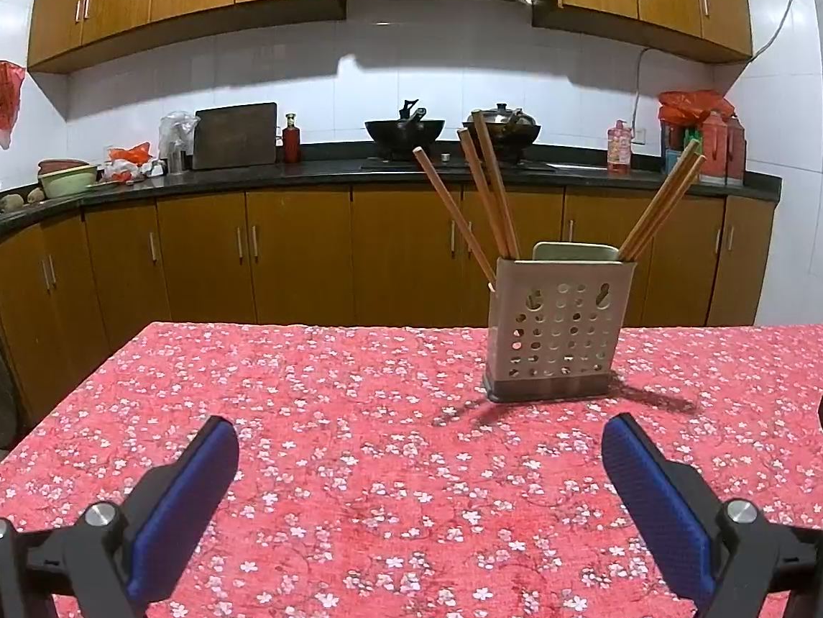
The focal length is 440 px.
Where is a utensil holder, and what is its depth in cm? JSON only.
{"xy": [557, 304], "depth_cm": 38.9}
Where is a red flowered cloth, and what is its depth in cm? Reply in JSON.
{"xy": [417, 560], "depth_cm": 24.3}
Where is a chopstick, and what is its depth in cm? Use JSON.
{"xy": [509, 252], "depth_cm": 36.6}
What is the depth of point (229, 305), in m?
1.570
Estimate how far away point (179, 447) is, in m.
0.328
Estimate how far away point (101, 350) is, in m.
1.530
